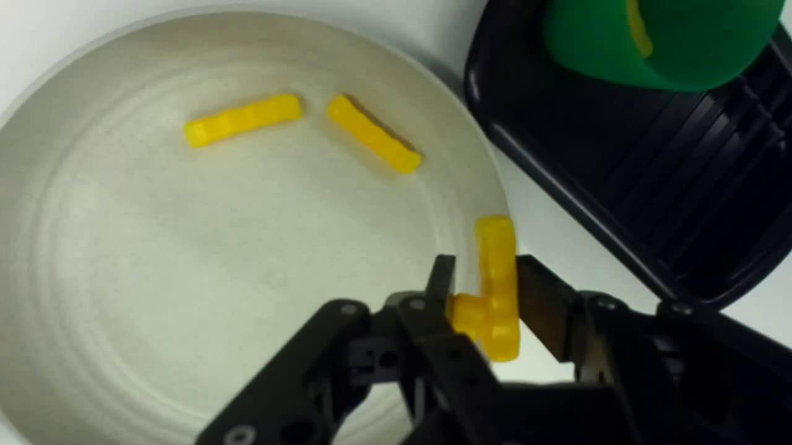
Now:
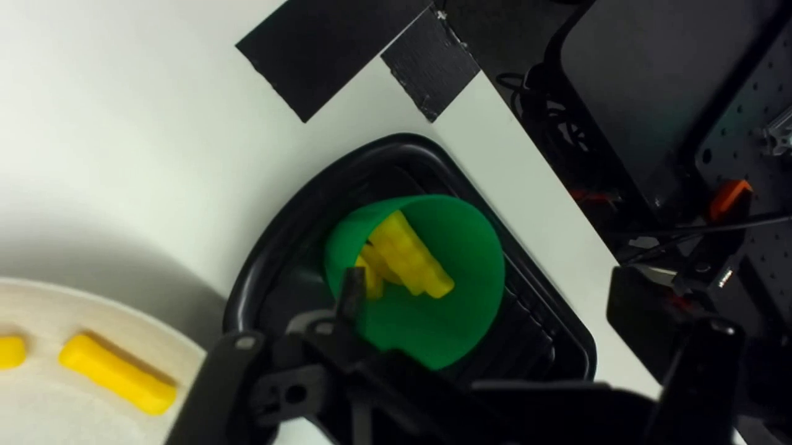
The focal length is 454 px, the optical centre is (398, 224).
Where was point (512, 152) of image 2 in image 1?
out of view
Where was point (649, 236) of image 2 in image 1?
out of view
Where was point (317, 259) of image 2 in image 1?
[535, 31]
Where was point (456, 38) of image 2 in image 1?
out of view
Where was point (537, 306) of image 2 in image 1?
[772, 88]
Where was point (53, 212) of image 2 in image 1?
out of view
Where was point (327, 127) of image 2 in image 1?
out of view
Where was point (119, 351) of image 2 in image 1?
[369, 116]
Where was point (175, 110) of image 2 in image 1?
out of view
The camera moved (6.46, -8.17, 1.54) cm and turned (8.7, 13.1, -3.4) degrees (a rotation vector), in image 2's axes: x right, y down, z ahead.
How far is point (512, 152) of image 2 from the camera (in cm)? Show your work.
In image 1: out of view, so can't triangulate
Estimated depth ≈ 30.6 cm
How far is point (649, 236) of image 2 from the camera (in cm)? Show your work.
In image 1: out of view, so can't triangulate
Estimated depth ≈ 36.2 cm
